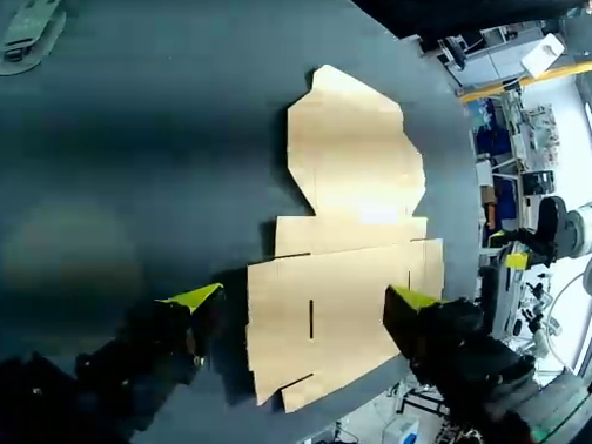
From where the picture was taken, the box at pixel 351,229 is about 27.5 cm away.
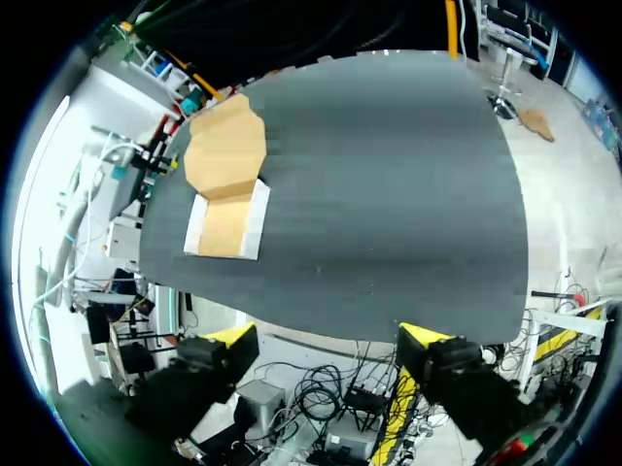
From where the picture was taken, the point at 198,147 is about 35.1 cm away.
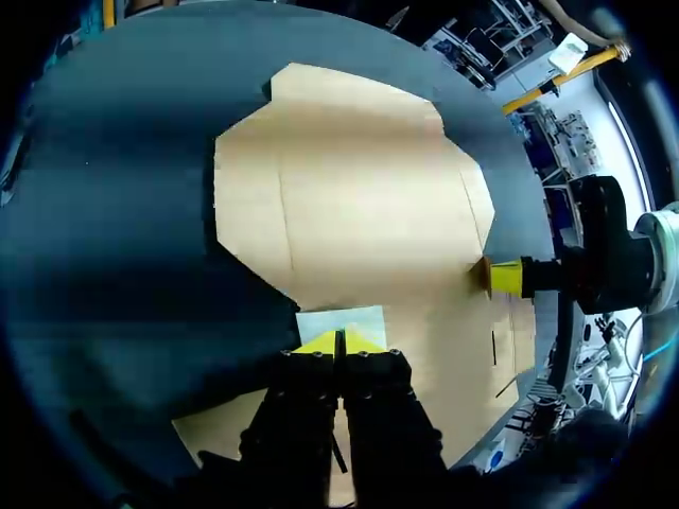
From where the picture was taken, the point at 470,295 is about 17.6 cm away.
